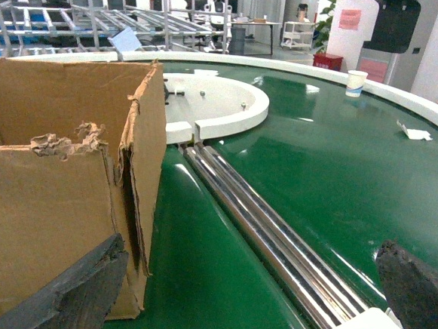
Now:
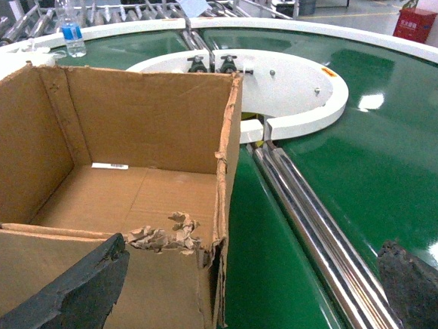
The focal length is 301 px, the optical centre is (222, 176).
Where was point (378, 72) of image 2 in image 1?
[296, 90]
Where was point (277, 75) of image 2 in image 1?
[206, 95]
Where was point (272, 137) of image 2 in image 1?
[201, 136]
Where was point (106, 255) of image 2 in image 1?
on the gripper
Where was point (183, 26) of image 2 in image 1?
[115, 59]
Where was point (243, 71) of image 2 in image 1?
[175, 93]
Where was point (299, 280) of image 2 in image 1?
[229, 246]
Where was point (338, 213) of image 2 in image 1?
[264, 191]
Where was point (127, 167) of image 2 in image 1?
hidden
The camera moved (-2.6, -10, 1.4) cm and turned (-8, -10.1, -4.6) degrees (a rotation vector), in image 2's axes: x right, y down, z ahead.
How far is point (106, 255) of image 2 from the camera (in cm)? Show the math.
Same point in image 1: it moves with the camera, so can't triangulate
Depth ≈ 8.4 cm
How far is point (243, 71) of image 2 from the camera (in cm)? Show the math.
Same point in image 1: (175, 93)
Lens distortion: small
Corrected for the turn = (175, 93) rotated by (8, 10.1, 4.6) degrees = (236, 45)
Shift in y = 45 − 71 = -26 px
Pixels from centre = 45 − 176 = -131 px
Depth = (focal length × move down − pixels from centre × move ahead) ÷ shift = (301 × (-10) − (-131) × 1.4) ÷ (-26) = (-3010 − (-183.4)) ÷ (-26) = -2826.6 ÷ (-26) = 108.7 cm
